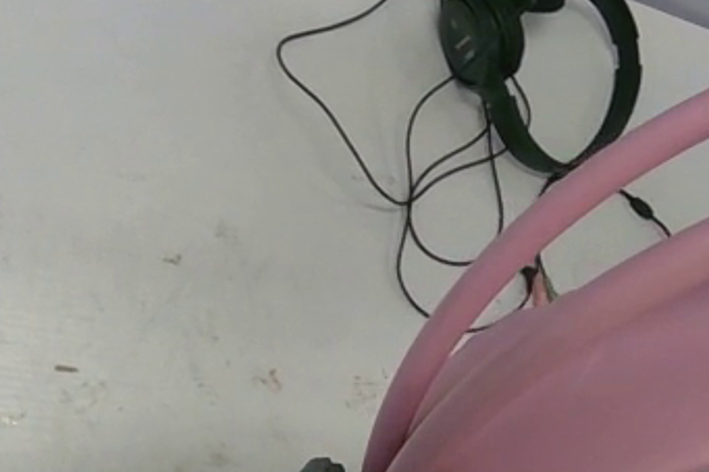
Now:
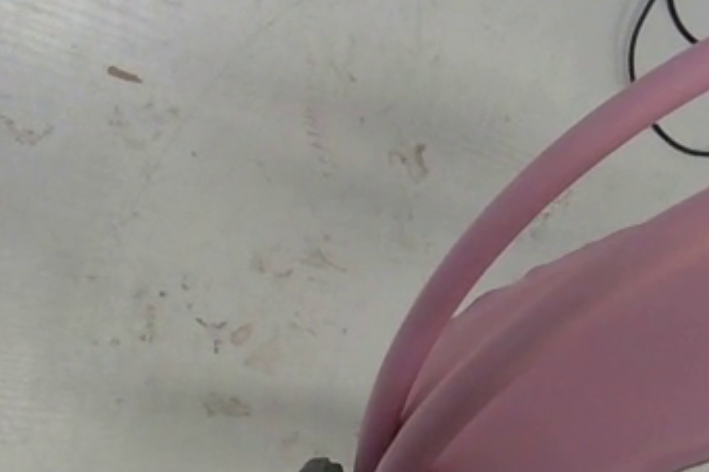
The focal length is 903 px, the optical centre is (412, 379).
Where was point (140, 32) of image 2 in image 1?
[71, 341]
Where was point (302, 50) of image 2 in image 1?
[178, 329]
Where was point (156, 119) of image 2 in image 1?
[91, 392]
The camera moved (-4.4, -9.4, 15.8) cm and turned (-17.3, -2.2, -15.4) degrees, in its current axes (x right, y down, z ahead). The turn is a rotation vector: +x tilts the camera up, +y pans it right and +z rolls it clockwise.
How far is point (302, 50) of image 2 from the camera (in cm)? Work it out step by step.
Same point in image 1: (178, 329)
Lens distortion: small
Without the rotation = (178, 329) rotated by (17.3, 2.2, 15.4) degrees = (260, -15)
Parallax in y = -15 - 50 = -65 px
Pixels from centre = -15 - 379 = -394 px
Depth = (focal length * move down - pixels from centre * move ahead) / parallax = (903 * (-9.4) - (-394) * 15.8) / (-65) = (-8488.2 - (-6225.2)) / (-65) = -2263 / (-65) = 34.8 cm
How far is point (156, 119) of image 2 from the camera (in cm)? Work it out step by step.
Same point in image 1: (91, 392)
Lens distortion: small
Without the rotation = (91, 392) rotated by (17.3, 2.2, 15.4) degrees = (158, 30)
Parallax in y = 30 - 119 = -89 px
Pixels from centre = 30 - 379 = -349 px
Depth = (focal length * move down - pixels from centre * move ahead) / parallax = (903 * (-9.4) - (-349) * 15.8) / (-89) = (-8488.2 - (-5514.2)) / (-89) = -2974 / (-89) = 33.4 cm
